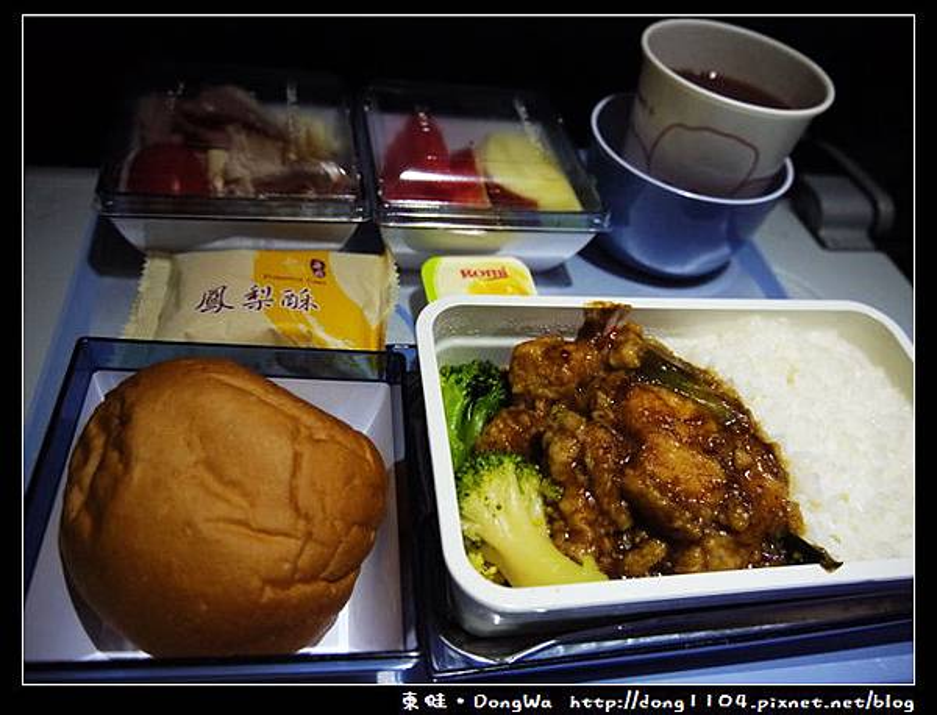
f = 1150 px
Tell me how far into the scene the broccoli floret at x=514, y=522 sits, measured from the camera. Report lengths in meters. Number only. 0.376
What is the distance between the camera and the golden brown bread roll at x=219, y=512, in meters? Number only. 0.342
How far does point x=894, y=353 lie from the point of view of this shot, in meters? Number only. 0.449
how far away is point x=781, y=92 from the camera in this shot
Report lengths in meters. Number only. 0.497
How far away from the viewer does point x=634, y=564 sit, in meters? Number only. 0.380
